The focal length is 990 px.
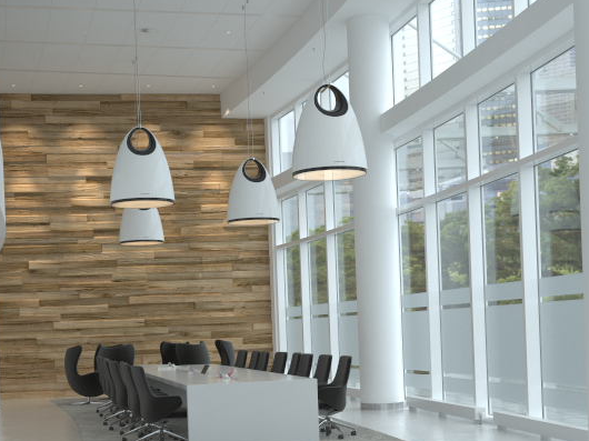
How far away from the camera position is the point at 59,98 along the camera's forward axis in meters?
22.0

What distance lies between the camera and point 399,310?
16.3 metres

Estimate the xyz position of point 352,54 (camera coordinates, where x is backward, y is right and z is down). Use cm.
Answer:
(-1591, 90, -256)

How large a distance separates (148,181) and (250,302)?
9.69 metres

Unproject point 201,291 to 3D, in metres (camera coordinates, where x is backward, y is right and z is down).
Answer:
(-22.23, -2.10, 1.61)

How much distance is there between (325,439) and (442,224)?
14.9 feet

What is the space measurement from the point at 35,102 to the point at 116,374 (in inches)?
411

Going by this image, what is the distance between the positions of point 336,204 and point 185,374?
6.96 metres

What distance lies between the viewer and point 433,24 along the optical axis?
49.5 feet

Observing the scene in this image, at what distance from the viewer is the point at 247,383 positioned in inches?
429

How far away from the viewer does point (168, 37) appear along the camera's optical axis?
18.3m

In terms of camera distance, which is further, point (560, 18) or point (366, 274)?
point (366, 274)

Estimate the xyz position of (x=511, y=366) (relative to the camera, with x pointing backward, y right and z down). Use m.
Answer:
(-12.42, 2.72, 1.83)

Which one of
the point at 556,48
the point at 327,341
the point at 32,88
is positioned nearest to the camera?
the point at 556,48

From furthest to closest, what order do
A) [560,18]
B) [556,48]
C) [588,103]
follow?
[556,48] > [560,18] > [588,103]

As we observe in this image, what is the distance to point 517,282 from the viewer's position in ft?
40.3

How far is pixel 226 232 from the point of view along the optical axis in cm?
2251

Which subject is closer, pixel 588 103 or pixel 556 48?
pixel 588 103

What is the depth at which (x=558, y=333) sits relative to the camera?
11207mm

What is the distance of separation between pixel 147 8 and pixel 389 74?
13.7 feet

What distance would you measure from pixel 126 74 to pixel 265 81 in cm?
308

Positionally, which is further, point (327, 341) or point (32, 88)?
point (32, 88)

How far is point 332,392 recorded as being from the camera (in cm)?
1136
